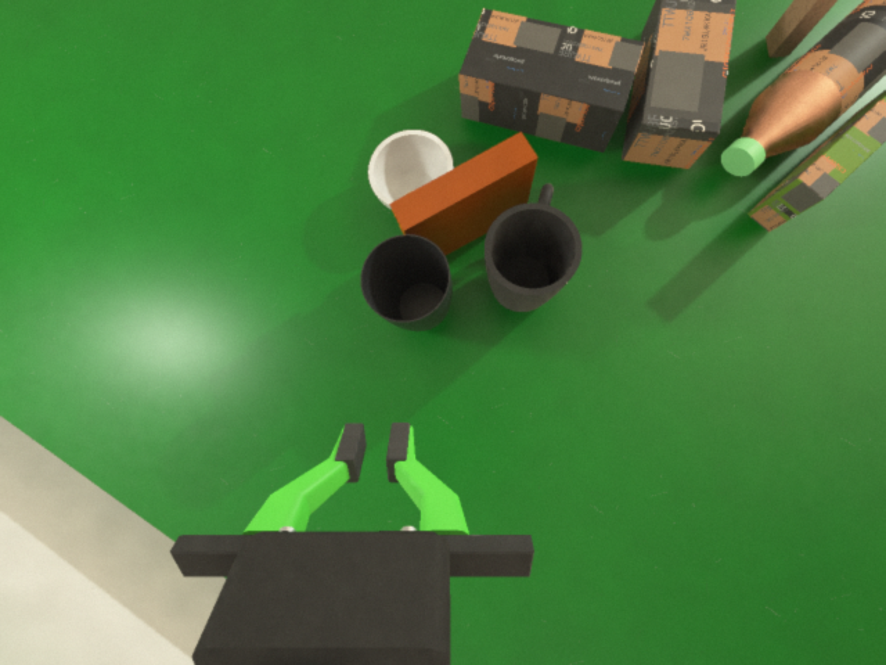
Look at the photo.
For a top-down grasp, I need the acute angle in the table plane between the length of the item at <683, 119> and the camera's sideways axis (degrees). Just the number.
78
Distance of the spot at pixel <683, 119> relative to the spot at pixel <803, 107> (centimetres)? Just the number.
9.5
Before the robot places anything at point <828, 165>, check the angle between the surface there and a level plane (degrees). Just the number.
0
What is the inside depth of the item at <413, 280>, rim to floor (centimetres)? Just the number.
9.4
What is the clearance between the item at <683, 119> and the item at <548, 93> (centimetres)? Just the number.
0.9
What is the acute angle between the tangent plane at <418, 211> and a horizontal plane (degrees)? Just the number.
1
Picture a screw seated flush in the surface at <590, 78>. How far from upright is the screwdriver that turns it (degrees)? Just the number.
0
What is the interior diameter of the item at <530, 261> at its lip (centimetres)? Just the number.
6.3
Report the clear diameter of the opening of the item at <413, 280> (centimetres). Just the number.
6.6
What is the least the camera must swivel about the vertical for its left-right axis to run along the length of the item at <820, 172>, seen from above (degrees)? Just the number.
42
